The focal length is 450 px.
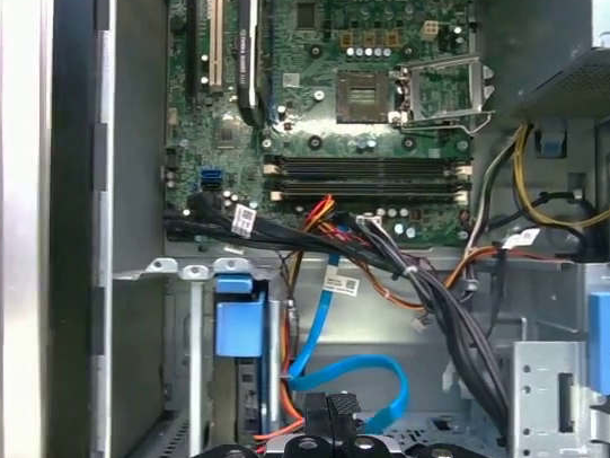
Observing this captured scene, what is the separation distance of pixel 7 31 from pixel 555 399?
1.599 ft

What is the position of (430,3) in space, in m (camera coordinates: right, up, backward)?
(0.103, 0.184, -0.370)

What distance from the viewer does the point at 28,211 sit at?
1.247 feet

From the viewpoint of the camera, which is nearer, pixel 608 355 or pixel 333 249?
pixel 608 355

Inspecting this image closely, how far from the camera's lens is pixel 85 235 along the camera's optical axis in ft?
0.662

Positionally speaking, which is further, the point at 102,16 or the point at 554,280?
the point at 554,280

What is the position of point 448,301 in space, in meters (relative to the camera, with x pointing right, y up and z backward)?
(0.090, -0.046, -0.282)

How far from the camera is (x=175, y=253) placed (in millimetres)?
367

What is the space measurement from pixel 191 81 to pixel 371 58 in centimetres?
14.7

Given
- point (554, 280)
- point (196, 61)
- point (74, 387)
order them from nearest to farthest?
point (74, 387) < point (554, 280) < point (196, 61)

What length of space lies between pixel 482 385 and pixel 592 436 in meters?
0.054

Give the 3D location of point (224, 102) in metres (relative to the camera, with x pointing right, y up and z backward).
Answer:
(-0.065, 0.103, -0.366)

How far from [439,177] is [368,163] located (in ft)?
0.188

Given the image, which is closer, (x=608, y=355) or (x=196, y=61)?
(x=608, y=355)

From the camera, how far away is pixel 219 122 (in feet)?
1.199

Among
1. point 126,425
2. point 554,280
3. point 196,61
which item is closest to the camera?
point 554,280

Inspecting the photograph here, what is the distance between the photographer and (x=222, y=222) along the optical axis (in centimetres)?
29.4

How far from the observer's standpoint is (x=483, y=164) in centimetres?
37.3

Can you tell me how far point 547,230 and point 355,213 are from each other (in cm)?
15.4

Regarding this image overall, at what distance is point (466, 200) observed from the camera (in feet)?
1.189

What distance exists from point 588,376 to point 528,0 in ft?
0.756

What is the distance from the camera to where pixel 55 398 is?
198 millimetres

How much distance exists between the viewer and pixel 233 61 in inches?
14.45
